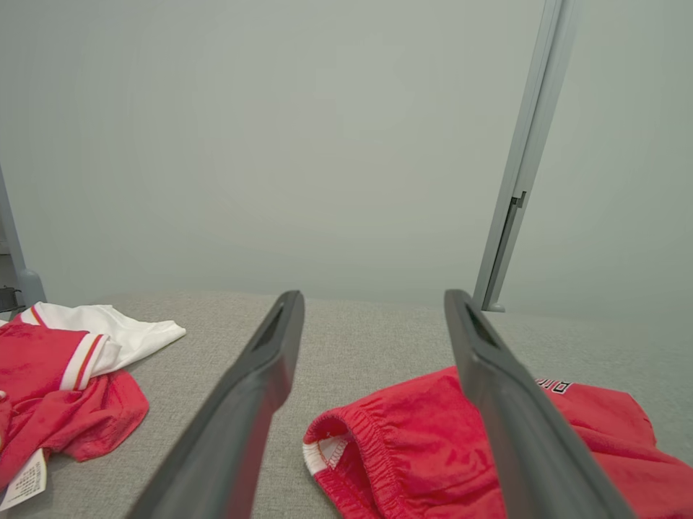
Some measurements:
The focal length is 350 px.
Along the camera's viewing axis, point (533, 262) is 76 cm out.
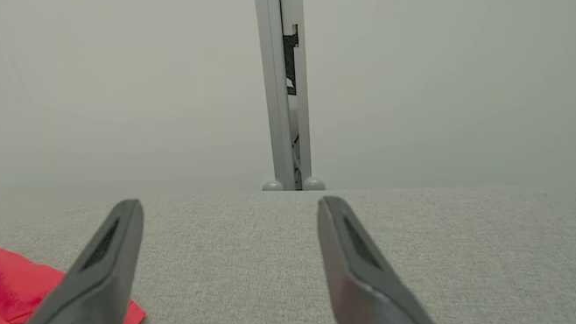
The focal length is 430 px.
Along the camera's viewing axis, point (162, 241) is 37 cm out.
